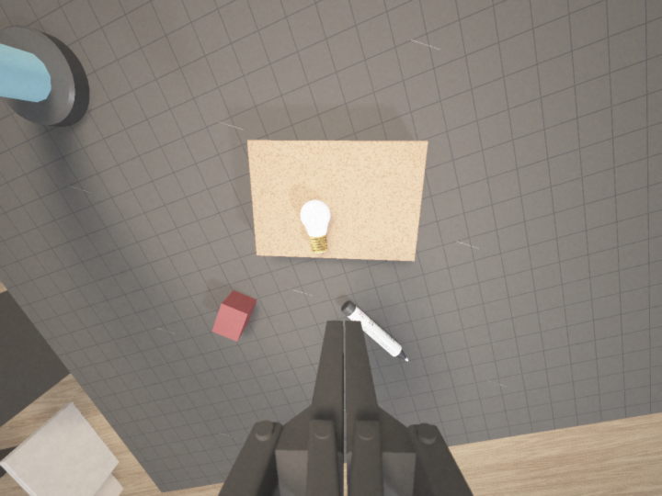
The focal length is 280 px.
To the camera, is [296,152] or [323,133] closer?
[296,152]

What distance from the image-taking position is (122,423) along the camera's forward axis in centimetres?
46.3

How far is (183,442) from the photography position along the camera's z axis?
46.6 centimetres

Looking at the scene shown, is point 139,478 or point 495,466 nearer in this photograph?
point 495,466

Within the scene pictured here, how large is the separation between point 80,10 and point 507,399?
67.9cm

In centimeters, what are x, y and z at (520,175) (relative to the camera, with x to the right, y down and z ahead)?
(20.1, -7.6, 29.2)

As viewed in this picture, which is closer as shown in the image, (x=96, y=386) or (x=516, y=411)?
(x=516, y=411)

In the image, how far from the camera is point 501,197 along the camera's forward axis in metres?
0.301

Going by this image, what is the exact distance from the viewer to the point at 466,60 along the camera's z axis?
0.264 meters

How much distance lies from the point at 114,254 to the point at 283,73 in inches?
12.25

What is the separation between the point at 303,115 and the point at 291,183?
0.082 m

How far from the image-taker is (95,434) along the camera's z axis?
5.299ft

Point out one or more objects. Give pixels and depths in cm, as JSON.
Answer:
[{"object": "bulb", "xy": [316, 224], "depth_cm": 24.8}, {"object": "marker", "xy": [373, 330], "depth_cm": 34.8}, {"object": "block", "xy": [233, 315], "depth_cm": 33.5}, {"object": "box", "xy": [351, 189], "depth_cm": 26.2}]

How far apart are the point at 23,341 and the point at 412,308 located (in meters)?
1.294

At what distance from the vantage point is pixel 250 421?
0.438 metres

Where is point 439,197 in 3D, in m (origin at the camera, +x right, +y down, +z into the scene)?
(0.121, -0.057, 0.306)

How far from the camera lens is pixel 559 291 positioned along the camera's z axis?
1.082 ft

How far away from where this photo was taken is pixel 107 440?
5.392 feet
